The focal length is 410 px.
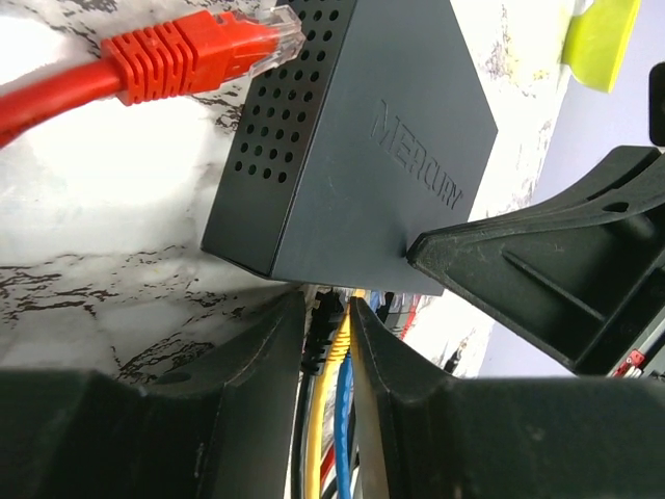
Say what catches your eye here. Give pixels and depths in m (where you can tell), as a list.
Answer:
- marble table (104, 218): 0.084 m
- red cable (166, 57)
- yellow plug (339, 348): 0.156 m

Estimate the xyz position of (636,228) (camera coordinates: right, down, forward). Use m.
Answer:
(0.119, -0.010, 0.159)

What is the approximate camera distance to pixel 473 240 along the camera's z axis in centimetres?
15.8

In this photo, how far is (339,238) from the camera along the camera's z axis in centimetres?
11.6

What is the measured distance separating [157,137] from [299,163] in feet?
0.104

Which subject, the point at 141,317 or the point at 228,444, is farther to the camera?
the point at 141,317

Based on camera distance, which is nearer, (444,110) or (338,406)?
(444,110)

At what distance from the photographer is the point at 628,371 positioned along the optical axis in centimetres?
15.5

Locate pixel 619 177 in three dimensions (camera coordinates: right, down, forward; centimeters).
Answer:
(12.4, -3.4, 17.5)

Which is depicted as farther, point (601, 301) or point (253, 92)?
point (601, 301)

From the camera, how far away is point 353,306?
0.126m

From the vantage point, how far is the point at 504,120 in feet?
1.112

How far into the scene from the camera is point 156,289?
0.329 feet

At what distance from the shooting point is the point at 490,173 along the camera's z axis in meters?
0.355

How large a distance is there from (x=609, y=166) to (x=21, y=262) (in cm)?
21.8

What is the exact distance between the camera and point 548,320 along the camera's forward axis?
16.7 centimetres

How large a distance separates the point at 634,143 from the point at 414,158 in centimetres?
61.5

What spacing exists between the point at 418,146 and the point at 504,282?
0.065m
